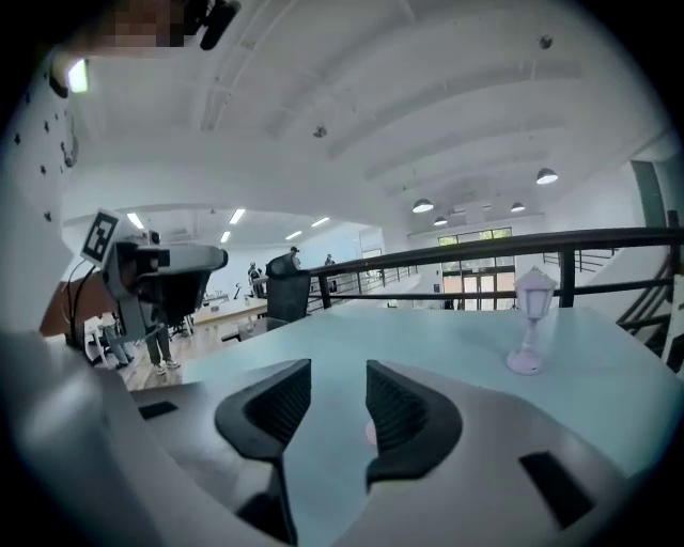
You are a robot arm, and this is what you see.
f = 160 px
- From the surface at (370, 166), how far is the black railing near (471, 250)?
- 4.41 metres
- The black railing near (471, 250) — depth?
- 0.56 metres
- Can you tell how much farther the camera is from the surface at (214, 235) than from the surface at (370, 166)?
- 1.45 metres
